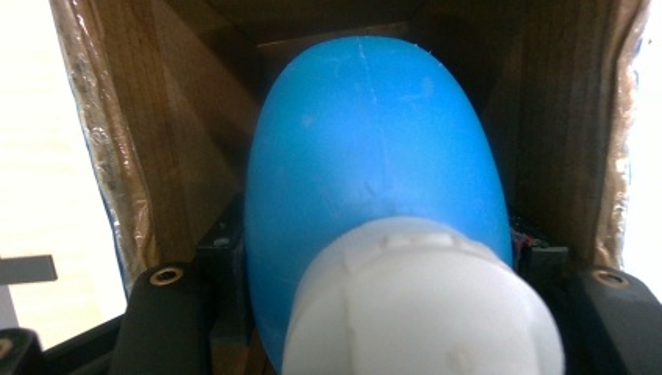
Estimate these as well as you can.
Judging by depth only, is pixel [331, 128] nearer to the viewer than the white cap at [422, 303]? Format: JSON
Answer: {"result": false}
how much further is pixel [656, 138] than the blue bottle at [375, 139] from the cam
Measure in cm. Format: JSON
Answer: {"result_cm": 14.6}
Which is the far one, pixel [561, 199] or pixel [71, 166]? Format: JSON
Answer: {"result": "pixel [71, 166]"}
From where this photo was taken, how far away is pixel [601, 214]? Measure in cm. Format: JSON
Answer: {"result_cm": 8.0}
Give me the range from the camera to pixel [286, 133]. Measure in cm. Format: JSON
Answer: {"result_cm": 8.1}
Let me check the distance from pixel [125, 69] to the white cap at [422, 303]. Measure in cm. Format: JSON
Answer: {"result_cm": 8.6}
Find the distance between pixel [125, 69] and the camera. Measure in cm. Format: JSON
Answer: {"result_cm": 8.3}
